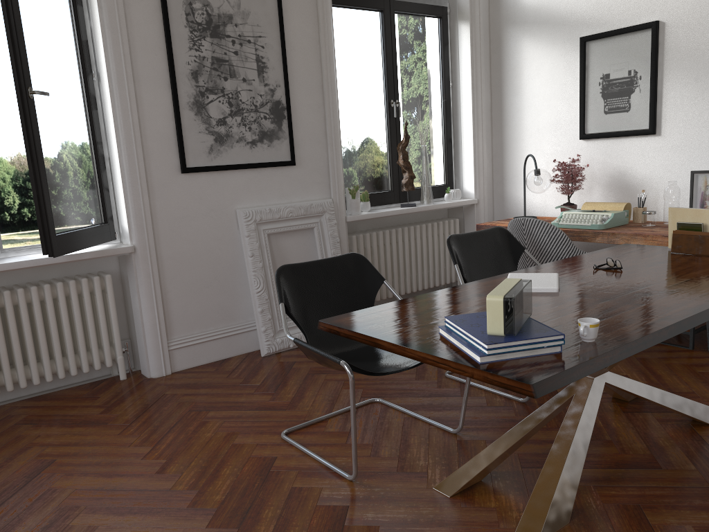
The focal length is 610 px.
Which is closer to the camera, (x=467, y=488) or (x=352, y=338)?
(x=352, y=338)

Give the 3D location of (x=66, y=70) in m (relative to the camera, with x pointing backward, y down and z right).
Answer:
(-3.67, -1.25, -1.72)

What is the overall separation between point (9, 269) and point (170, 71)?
5.14ft

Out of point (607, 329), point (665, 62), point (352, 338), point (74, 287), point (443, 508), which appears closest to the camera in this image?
point (607, 329)

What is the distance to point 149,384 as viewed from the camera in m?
4.02

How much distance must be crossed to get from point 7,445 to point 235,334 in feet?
5.38

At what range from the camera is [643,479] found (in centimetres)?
250

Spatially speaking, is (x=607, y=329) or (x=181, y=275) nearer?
(x=607, y=329)

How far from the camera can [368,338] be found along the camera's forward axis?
84.3 inches

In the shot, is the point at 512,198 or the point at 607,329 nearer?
the point at 607,329

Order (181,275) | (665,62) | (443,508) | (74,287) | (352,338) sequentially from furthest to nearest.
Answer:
(665,62)
(181,275)
(74,287)
(443,508)
(352,338)

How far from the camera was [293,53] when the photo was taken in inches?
177

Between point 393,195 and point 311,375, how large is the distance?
2.21 metres

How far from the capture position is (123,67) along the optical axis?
3.77 m

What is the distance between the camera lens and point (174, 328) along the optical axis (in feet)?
13.8

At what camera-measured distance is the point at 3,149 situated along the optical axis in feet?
20.8

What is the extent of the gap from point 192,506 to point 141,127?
245 centimetres

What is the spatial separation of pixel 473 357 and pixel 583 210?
10.9 ft

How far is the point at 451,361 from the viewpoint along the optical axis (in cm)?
183

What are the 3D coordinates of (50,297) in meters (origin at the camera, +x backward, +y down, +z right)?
(-3.81, 0.11, -1.88)

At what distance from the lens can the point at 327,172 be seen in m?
4.80

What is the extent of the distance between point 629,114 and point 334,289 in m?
3.08

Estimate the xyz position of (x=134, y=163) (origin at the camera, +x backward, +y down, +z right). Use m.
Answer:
(-3.88, -0.73, -1.39)
